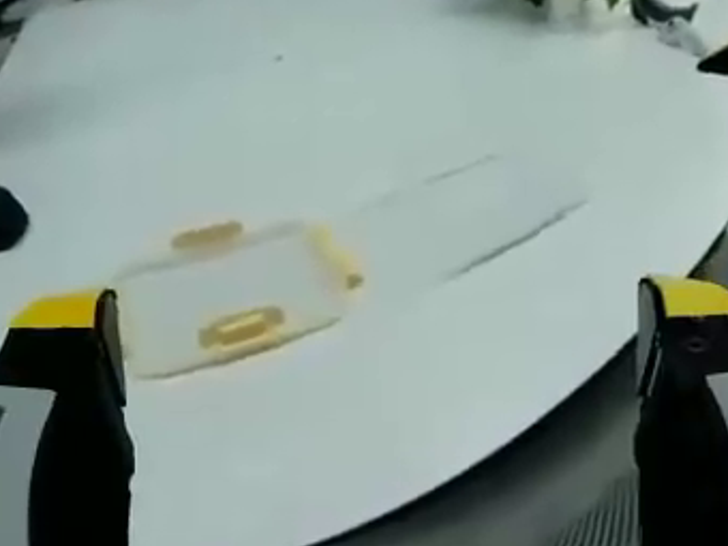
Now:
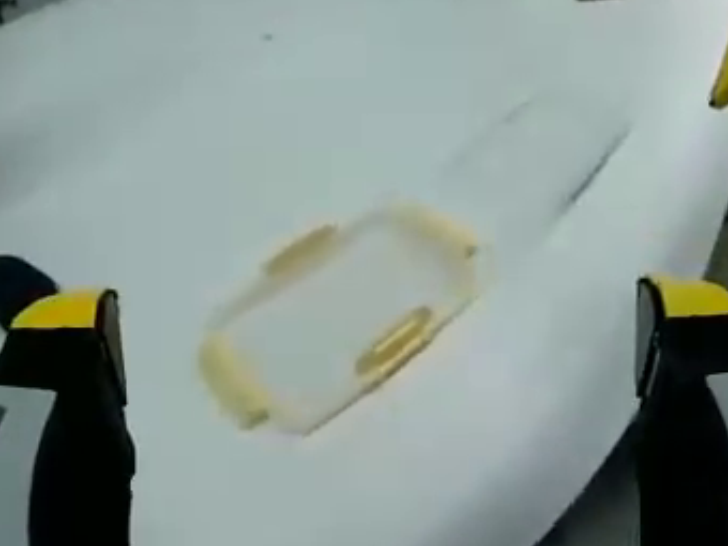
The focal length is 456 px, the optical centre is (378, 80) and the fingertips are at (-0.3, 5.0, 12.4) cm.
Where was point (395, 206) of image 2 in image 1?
[307, 224]
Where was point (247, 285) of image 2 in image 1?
[155, 253]
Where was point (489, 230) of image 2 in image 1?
[380, 268]
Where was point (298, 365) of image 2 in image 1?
[168, 325]
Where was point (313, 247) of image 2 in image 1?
[219, 237]
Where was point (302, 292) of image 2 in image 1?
[197, 271]
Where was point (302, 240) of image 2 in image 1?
[209, 228]
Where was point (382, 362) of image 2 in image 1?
[227, 342]
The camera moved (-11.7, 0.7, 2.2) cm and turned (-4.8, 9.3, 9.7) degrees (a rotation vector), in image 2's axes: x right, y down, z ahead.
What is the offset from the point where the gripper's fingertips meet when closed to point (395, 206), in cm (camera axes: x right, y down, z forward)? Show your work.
Same point in image 1: (307, 224)
Lens distortion: small
Without the rotation = (307, 224) rotated by (4.8, -9.3, -9.7) degrees = (254, 203)
Parallax in x = 254 - 395 = -141 px
Pixels from centre = 254 - 378 = -124 px
Depth = (focal length × move right - pixels from centre × move ahead) / parallax = (456 × (-11.7) - (-124) × 2.2) / (-141) = (-5335.2 - (-272.8)) / (-141) = -5062.4 / (-141) = 35.9 cm
Right of the camera ≈ 1.4 cm
Down from the camera ≈ 10.2 cm
From the fingertips = (right, down, depth) - fingertips = (1.4, 10.2, 35.9) - (-0.3, 5.0, 12.4) = (1.7, 5.2, 23.5) cm
Between the fingers? no
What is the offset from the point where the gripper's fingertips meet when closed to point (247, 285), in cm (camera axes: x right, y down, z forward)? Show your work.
Same point in image 1: (155, 253)
Lens distortion: too large to triangulate
Depth by eye ≈ 29.7 cm
Right of the camera ≈ -9.5 cm
Down from the camera ≈ 14.9 cm
From the fingertips = (right, down, depth) - fingertips = (-9.5, 14.9, 29.7) - (-0.3, 5.0, 12.4) = (-9.2, 9.9, 17.3) cm
Between the fingers? no
